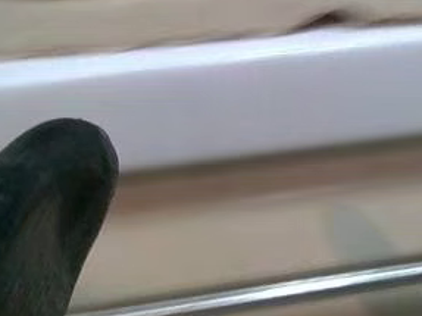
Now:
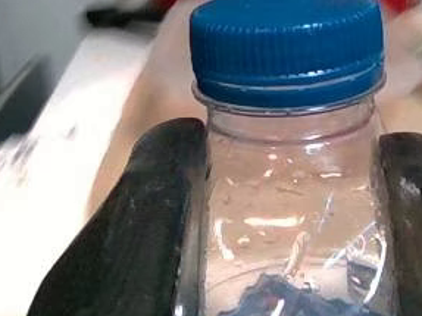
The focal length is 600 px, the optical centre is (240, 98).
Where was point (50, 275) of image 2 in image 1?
on the gripper
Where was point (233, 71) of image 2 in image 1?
moved
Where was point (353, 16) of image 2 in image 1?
moved
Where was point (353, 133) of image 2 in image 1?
moved
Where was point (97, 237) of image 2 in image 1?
on the gripper
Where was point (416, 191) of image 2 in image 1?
on the gripper
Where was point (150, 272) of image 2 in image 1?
on the gripper
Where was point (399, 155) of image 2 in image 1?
on the gripper
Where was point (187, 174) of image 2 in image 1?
on the gripper
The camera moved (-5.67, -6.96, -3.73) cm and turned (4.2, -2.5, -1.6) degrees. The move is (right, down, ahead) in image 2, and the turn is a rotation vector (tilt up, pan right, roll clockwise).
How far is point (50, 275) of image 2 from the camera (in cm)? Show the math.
In image 1: it moves with the camera, so can't triangulate
Depth ≈ 6.5 cm
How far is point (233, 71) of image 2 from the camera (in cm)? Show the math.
In image 1: it moved, so can't triangulate
Depth ≈ 8.7 cm
